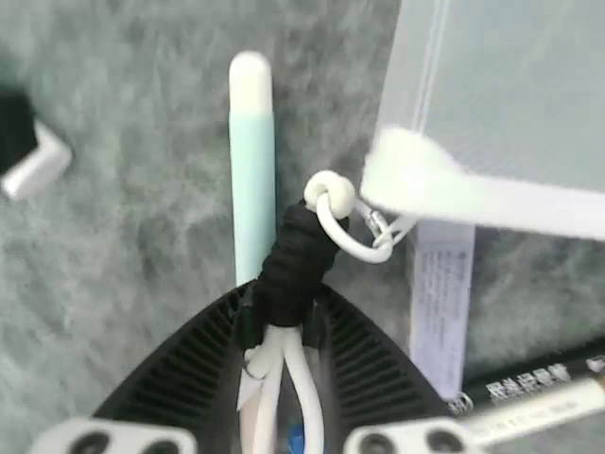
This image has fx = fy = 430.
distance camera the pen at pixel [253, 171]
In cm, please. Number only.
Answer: 11.9
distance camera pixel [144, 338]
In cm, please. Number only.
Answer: 14.1
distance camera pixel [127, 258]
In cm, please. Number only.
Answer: 13.3
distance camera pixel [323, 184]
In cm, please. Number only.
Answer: 11.0
